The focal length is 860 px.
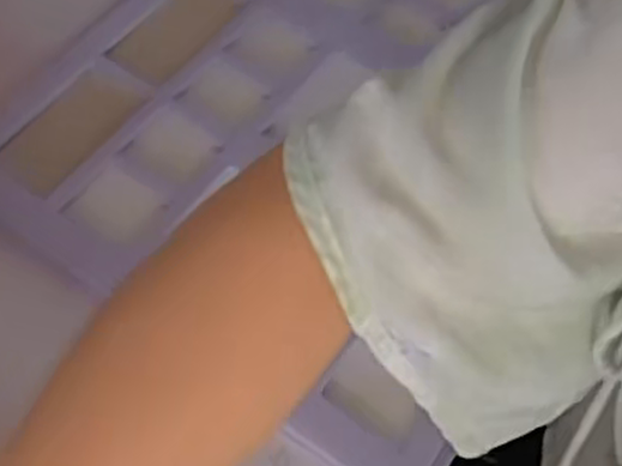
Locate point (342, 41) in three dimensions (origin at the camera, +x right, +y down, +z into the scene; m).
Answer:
(0.021, -0.138, 0.609)

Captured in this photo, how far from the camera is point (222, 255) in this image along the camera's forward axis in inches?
11.13

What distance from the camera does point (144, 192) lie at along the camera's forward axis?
0.535 meters

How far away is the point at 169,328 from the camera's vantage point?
0.274m

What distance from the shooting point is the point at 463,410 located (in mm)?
347

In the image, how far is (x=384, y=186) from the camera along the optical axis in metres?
0.271

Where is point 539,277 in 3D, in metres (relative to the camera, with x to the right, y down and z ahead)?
(0.068, 0.013, 0.267)

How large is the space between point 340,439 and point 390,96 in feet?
0.813

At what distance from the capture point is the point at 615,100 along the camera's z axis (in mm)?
238

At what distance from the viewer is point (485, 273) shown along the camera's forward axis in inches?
10.75

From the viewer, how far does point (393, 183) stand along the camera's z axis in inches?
10.65

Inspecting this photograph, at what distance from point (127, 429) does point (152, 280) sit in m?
0.047

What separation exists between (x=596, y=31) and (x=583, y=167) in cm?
3.8

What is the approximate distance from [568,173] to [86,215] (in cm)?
34.9

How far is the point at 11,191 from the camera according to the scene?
0.526 meters

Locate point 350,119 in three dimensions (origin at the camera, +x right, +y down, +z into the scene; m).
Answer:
(0.012, -0.037, 0.277)

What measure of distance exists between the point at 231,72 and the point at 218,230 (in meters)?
0.323
